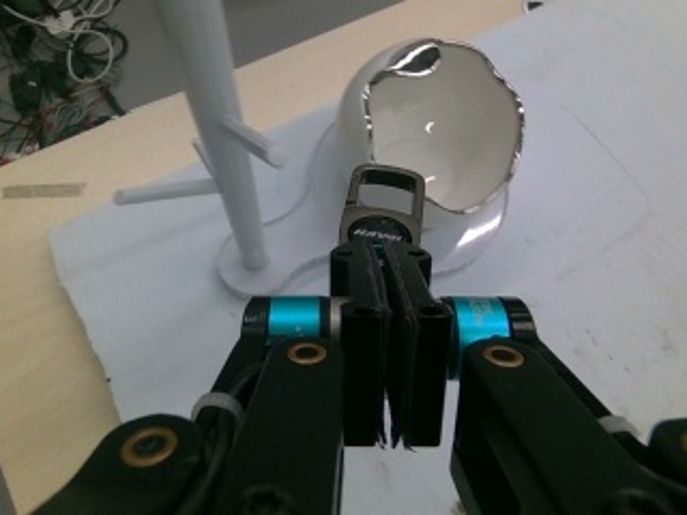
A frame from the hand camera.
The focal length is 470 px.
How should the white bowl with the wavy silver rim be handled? Handle it gently and avoid knocking its rim, since it looks like it could chip or break.
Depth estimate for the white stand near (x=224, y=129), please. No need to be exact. 0.19 meters
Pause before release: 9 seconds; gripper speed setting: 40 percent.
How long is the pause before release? The pause before release is 9 seconds.
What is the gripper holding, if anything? It is holding a dark metal clasp that looks like part of a keychain.
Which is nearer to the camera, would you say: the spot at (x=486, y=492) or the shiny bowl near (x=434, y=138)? the spot at (x=486, y=492)
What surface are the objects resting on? A white sheet on a light wooden table
